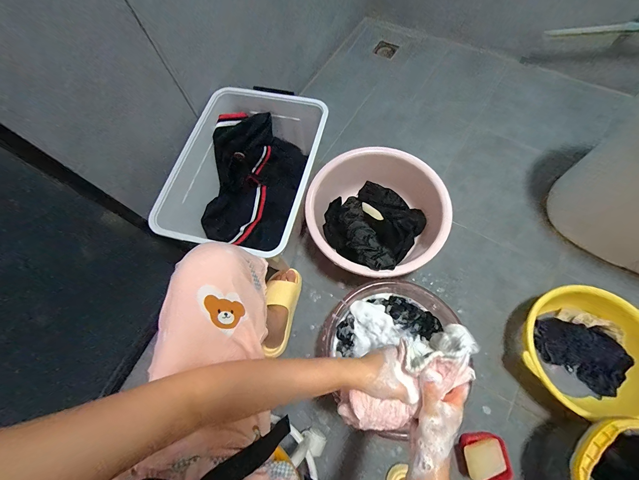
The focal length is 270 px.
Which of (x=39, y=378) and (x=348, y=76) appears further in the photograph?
(x=348, y=76)

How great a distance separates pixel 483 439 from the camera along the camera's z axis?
0.63 metres

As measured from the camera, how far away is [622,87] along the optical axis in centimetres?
89.8

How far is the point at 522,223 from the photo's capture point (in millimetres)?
841

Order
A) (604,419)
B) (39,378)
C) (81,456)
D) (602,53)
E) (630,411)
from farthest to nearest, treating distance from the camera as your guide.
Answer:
1. (602,53)
2. (630,411)
3. (604,419)
4. (39,378)
5. (81,456)

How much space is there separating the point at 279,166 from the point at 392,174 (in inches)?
14.73

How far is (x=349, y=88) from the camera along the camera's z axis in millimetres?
1067

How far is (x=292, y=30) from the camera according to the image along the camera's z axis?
91.5cm

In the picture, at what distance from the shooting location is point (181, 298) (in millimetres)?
370

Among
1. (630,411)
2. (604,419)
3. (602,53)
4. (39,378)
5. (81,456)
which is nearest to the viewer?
(81,456)

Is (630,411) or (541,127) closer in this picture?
(630,411)

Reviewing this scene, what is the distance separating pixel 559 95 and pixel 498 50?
28.7cm

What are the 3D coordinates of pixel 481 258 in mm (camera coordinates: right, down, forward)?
(486, 54, 809)

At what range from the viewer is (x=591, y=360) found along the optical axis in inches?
26.40

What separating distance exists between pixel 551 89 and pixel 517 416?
1.12 meters

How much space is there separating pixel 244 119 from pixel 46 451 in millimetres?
725

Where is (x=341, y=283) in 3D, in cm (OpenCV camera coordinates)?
(6.6, 13.0, 80.3)

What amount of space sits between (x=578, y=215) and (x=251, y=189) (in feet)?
3.17

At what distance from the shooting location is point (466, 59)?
43.37 inches

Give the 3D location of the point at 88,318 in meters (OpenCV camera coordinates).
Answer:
(-0.430, 0.145, 0.503)

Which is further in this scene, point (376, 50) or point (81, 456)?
point (376, 50)

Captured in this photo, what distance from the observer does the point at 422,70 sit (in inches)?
45.18

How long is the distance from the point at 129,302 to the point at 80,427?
0.36m
